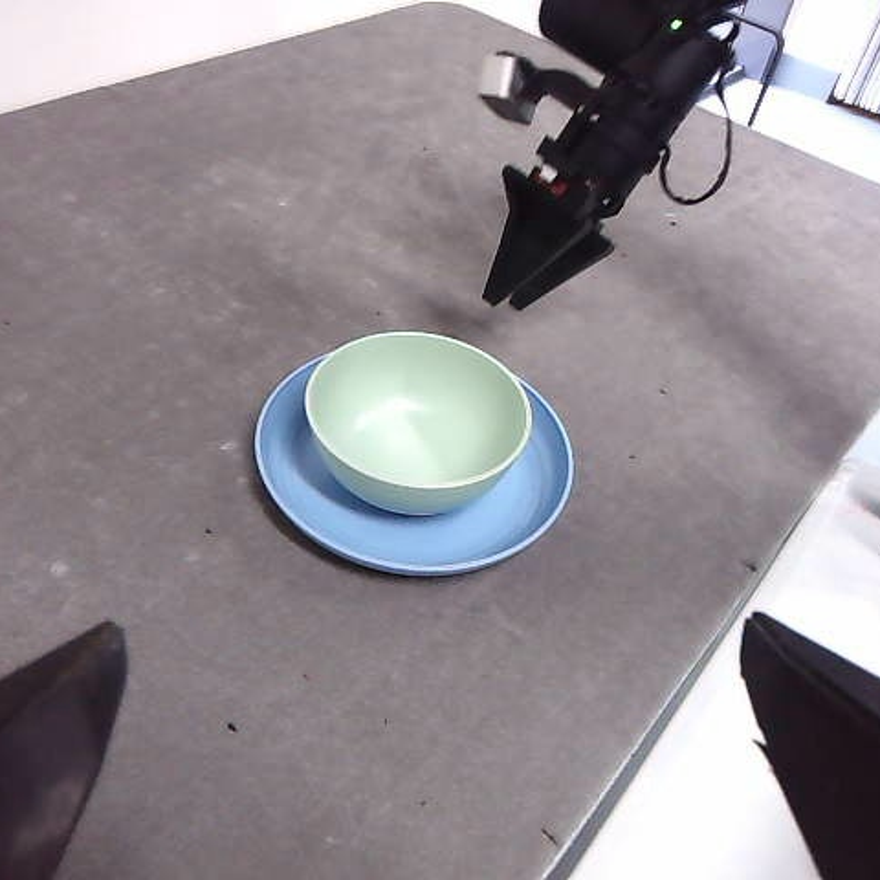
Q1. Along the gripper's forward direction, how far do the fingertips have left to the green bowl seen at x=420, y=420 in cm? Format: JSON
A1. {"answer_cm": 43}

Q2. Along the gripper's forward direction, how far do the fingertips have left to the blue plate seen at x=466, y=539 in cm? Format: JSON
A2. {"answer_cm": 34}

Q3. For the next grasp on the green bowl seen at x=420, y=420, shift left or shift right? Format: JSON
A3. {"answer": "left"}

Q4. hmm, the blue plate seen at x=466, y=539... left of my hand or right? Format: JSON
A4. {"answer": "right"}

